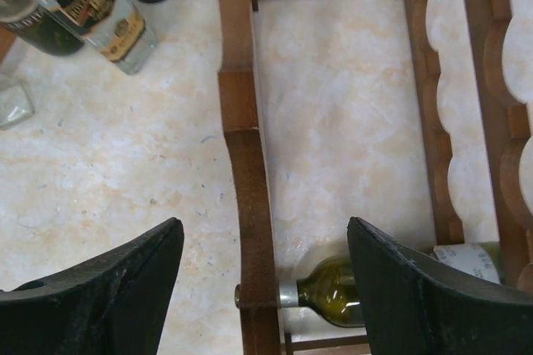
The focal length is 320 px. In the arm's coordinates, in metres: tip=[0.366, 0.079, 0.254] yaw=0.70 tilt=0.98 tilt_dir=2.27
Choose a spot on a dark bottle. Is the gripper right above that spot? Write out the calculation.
Dark bottle: at (19, 15)
Where the gripper would land: (265, 223)
Offset right in the image ≈ -0.246 m
Offset up in the image ≈ 0.201 m
Image right, in the arm's axes = (cos(yaw), sin(yaw)) = (cos(0.70), sin(0.70)) = (0.765, 0.644)
Image up, in the arm's axes = (-sin(yaw), cos(yaw)) = (-0.644, 0.765)
Move = offset right × image right + offset up × image up = -0.246 × (0.765, 0.644) + 0.201 × (-0.644, 0.765) = (-0.318, -0.005) m
New position = tip + move = (0.366, 0.079) + (-0.318, -0.005) = (0.048, 0.074) m
Length of the move = √((-0.318)² + (-0.005)²) = 0.318 m
Lined up (within 0.02 m)? 0.318 ≥ 0.02, so no
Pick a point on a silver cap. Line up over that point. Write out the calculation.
Silver cap: at (288, 288)
Where the gripper would land: (265, 223)
Offset right in the image ≈ 0.023 m
Offset up in the image ≈ -0.073 m
Image right, in the arm's axes = (cos(yaw), sin(yaw)) = (cos(0.70), sin(0.70)) = (0.765, 0.644)
Image up, in the arm's axes = (-sin(yaw), cos(yaw)) = (-0.644, 0.765)
Move = offset right × image right + offset up × image up = 0.023 × (0.765, 0.644) + (-0.073) × (-0.644, 0.765) = (0.065, -0.041) m
New position = tip + move = (0.366, 0.079) + (0.065, -0.041) = (0.431, 0.038) m
Length of the move = √(0.065² + (-0.041)²) = 0.077 m
Lined up before moving (within 0.02 m)? 0.077 ≥ 0.02, so no
